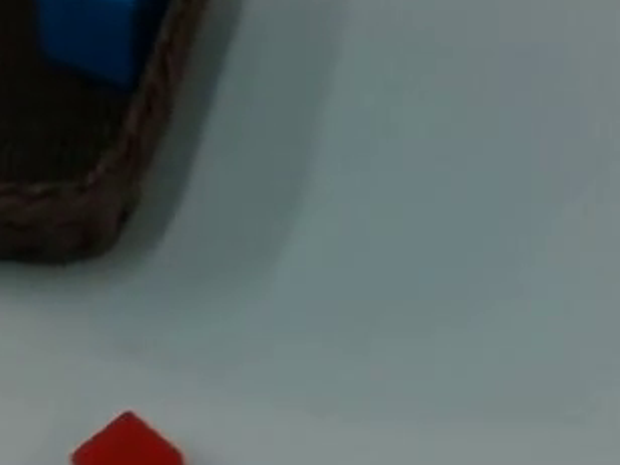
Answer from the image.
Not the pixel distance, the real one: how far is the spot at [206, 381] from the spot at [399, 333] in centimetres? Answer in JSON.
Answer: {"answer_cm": 8.3}
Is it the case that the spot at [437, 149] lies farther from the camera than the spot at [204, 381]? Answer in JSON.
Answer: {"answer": true}
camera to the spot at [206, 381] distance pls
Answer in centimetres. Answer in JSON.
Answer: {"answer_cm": 49.1}
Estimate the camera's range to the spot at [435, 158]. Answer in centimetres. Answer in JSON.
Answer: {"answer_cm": 58.3}
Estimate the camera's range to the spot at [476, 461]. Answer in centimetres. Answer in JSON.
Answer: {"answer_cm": 46.2}
